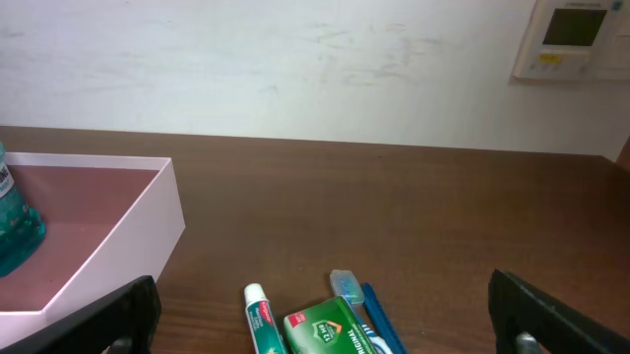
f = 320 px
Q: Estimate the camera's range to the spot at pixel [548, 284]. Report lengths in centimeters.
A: 32.9 cm
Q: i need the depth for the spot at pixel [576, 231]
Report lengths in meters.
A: 0.411 m
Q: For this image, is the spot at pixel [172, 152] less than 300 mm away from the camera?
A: Nope
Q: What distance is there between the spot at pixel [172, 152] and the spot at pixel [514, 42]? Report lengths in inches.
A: 24.2 in
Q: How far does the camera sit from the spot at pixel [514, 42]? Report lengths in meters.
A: 0.532 m
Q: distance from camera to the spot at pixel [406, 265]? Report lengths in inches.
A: 13.5 in
